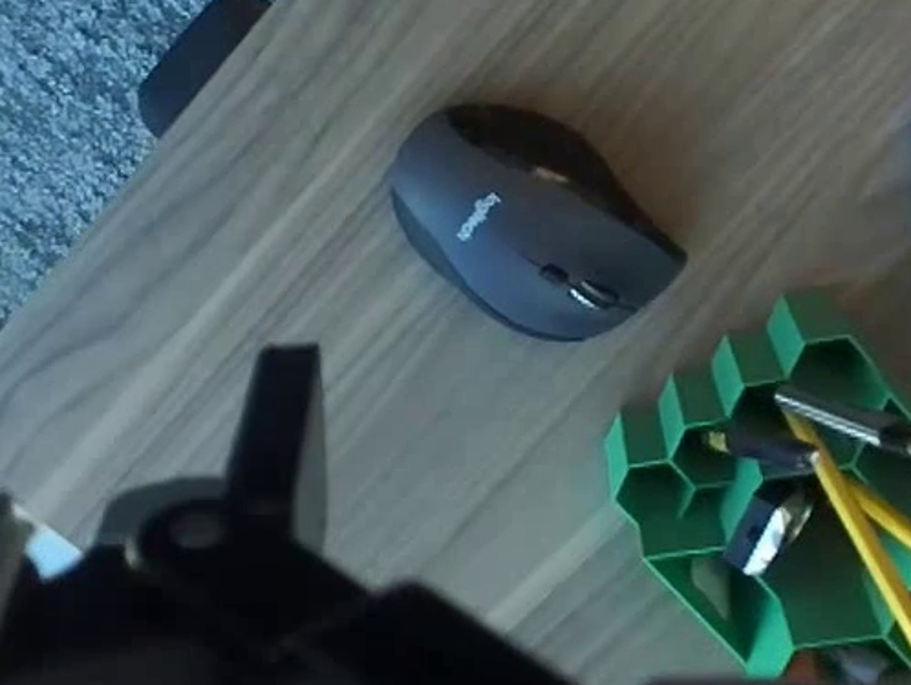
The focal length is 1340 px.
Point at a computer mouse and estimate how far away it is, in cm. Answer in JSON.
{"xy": [522, 220], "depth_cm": 45.0}
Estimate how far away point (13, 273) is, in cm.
131.8
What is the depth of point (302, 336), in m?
0.51
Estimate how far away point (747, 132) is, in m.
0.47
